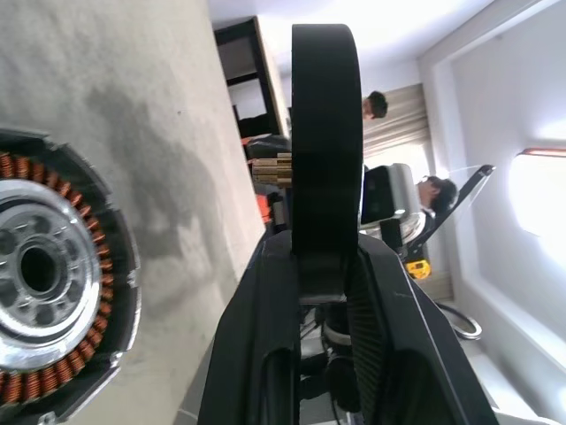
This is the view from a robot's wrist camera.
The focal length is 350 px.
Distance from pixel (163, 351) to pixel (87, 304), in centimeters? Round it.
11 cm
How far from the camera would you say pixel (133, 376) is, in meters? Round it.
That's 0.18 m.
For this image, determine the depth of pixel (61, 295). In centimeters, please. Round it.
The depth is 11 cm.
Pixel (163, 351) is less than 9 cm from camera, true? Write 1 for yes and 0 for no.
0
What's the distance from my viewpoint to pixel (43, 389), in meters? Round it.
Looks like 0.10 m.
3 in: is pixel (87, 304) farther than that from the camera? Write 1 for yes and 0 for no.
1
